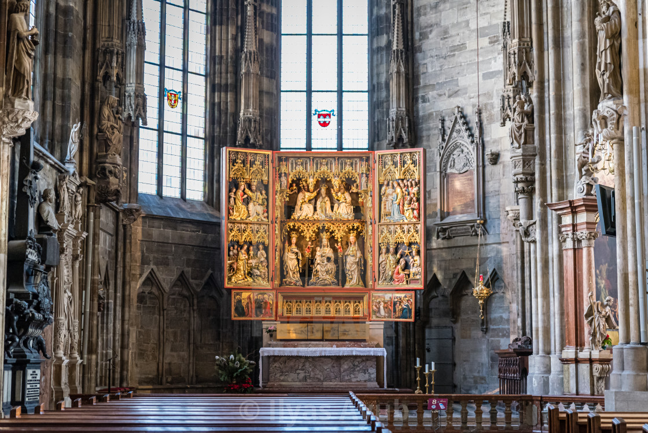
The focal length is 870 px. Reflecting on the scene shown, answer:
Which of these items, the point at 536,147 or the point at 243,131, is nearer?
the point at 536,147

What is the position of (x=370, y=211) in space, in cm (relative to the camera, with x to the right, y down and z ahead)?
(109, -13, 2045)

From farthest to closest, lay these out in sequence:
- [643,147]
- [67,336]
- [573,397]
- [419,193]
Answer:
[419,193], [67,336], [573,397], [643,147]

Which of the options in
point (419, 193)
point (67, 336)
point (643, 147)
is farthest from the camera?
point (419, 193)

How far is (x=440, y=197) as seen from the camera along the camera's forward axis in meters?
23.1

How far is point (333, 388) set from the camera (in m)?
19.1

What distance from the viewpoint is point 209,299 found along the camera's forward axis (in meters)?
23.0

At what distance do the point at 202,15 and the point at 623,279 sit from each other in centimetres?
1603

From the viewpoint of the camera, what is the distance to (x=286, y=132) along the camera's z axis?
81.0ft

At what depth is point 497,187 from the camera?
2194cm

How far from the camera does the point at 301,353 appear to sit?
1938 cm

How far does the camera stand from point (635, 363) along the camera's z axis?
10883 millimetres

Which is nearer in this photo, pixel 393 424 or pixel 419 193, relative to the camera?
pixel 393 424

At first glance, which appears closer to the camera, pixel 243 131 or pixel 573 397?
pixel 573 397

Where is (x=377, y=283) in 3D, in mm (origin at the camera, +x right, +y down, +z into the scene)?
(1226, 1531, 20000)

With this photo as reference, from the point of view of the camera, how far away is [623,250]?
11.3 meters

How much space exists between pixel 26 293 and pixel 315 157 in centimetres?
952

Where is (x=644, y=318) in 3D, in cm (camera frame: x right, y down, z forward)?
(401, 127, 1091)

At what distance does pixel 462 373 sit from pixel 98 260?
9.65 m

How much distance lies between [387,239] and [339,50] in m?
7.24

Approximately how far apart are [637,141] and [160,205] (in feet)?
45.6

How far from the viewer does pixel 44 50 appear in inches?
656

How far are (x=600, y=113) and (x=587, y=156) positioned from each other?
13.1 feet
